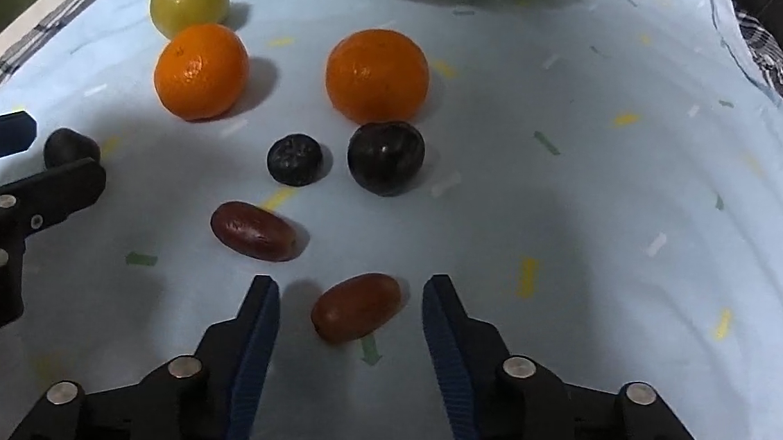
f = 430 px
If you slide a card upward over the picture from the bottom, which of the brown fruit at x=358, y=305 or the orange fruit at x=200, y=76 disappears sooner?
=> the brown fruit
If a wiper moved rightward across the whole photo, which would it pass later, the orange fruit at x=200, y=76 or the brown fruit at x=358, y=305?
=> the brown fruit
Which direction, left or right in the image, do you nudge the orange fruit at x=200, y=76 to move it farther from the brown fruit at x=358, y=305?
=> left
